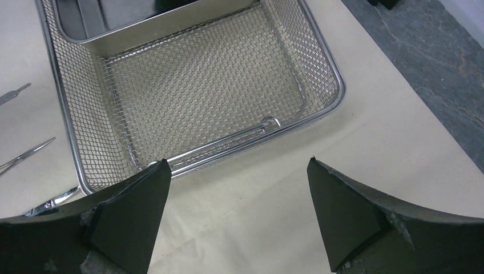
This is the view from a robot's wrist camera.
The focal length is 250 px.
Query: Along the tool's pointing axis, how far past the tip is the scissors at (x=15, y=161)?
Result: about 3.2 in
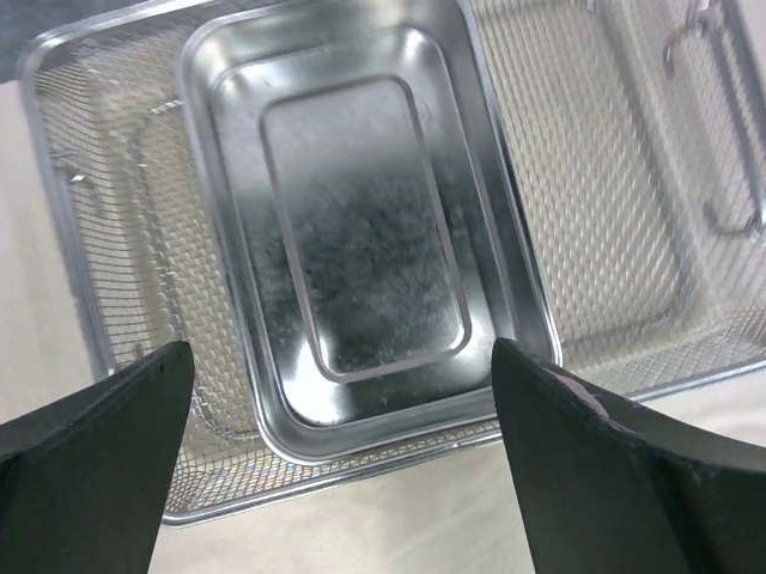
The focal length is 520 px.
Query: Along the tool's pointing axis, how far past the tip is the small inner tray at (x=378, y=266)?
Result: about 4.8 in
